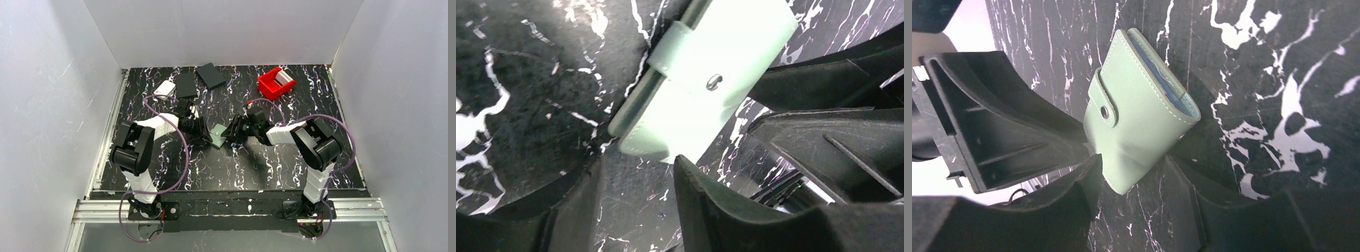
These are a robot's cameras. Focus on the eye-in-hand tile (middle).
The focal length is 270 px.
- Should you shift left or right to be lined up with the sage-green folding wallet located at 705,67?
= right
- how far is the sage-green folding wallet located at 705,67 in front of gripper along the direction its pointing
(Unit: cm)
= 2.1
